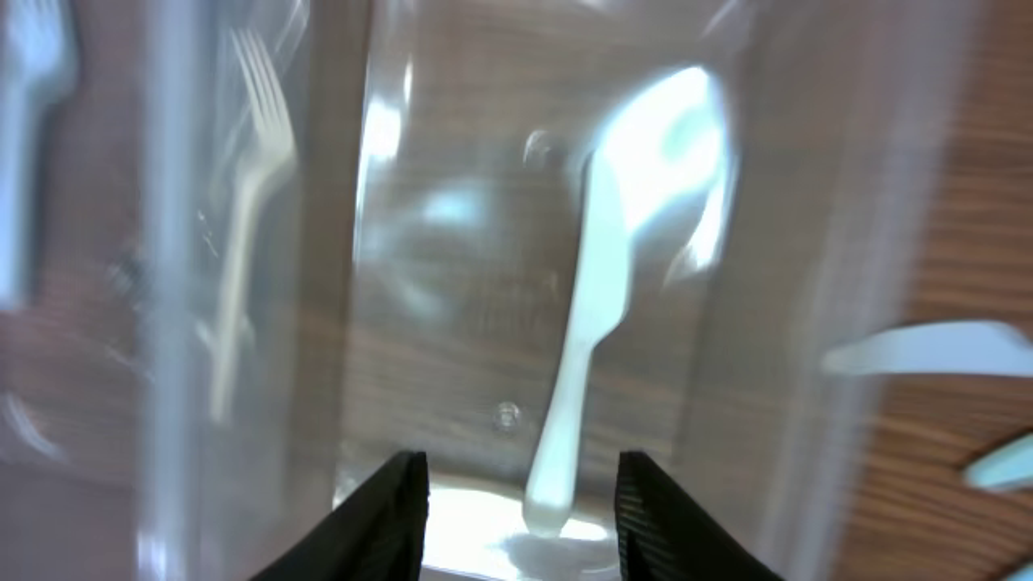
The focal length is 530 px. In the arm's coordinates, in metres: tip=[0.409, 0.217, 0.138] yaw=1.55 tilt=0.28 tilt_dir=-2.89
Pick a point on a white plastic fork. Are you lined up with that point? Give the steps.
White plastic fork: at (267, 167)
Spot straight below the gripper: (538, 314)
Error right in the image ~ -0.119 m
Error up in the image ~ 0.066 m
Image right, in the arm's axes = (cos(yaw), sin(yaw)) = (cos(1.55), sin(1.55)) = (0.021, 1.000)
Image up, in the arm's axes = (-sin(yaw), cos(yaw)) = (-1.000, 0.021)
Move = error right * image right + error up * image up = -0.119 * (0.021, 1.000) + 0.066 * (-1.000, 0.021) = (-0.068, -0.118) m
Target = tip + move = (0.409, 0.217) + (-0.068, -0.118) = (0.341, 0.099) m
Distance to move = sqrt((-0.068)**2 + (-0.118)**2) = 0.136 m
Lined up (within 0.02 m)? 0.136 >= 0.02, so no
